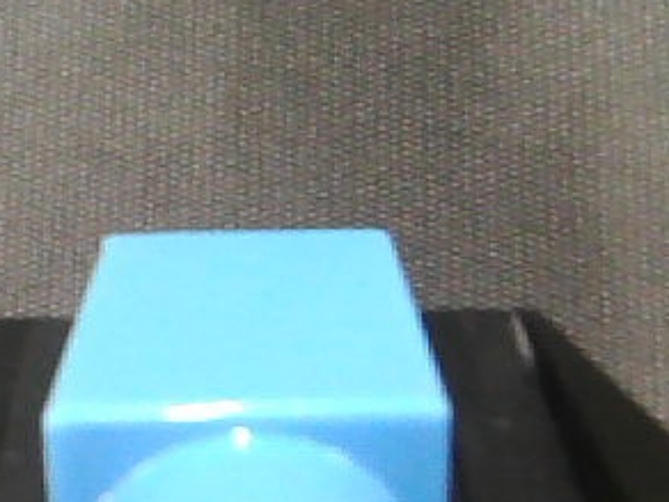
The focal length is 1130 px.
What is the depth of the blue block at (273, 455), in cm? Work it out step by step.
Actual size ≈ 2.8 cm
Edges: (46, 455), (447, 455)
Size in the image = 447 − 46 = 401 px
Depth = focal length × actual size ÷ size in the image = 1130 × 2.8 ÷ 401 = 7.9 cm
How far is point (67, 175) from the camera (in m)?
0.230
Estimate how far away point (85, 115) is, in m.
0.232
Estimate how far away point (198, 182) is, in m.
0.227
